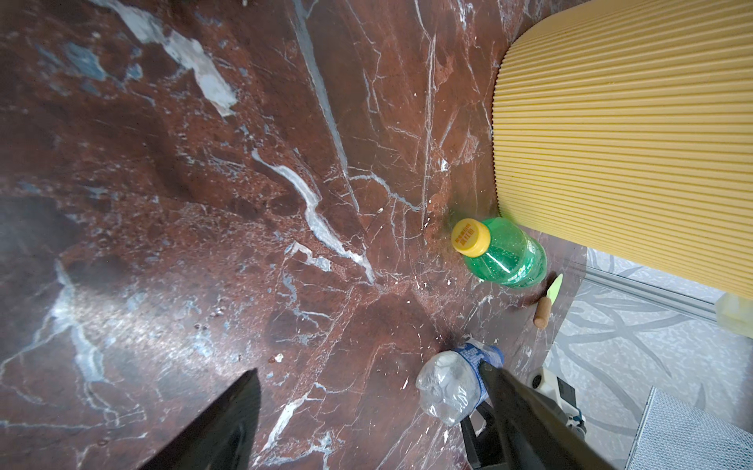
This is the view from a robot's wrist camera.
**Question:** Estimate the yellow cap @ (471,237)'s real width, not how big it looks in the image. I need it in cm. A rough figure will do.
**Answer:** That'd be about 3 cm.

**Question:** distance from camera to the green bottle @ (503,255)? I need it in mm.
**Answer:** 244 mm, roughly.

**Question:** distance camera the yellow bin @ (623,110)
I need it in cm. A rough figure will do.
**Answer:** 19 cm, roughly.

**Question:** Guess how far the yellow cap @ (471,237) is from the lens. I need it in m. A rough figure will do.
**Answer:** The camera is 0.23 m from the yellow cap @ (471,237).

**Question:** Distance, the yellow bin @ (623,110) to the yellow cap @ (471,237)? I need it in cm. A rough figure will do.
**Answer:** Around 13 cm.

